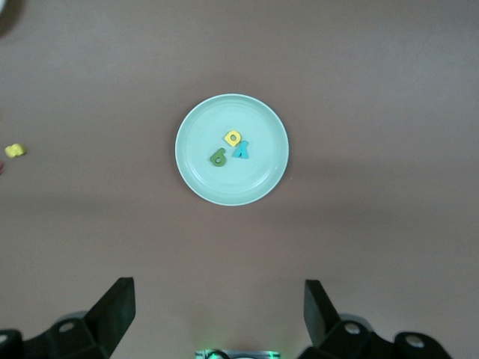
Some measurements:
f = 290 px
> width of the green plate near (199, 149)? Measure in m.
About 0.198 m
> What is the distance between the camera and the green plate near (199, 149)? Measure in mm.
About 522 mm
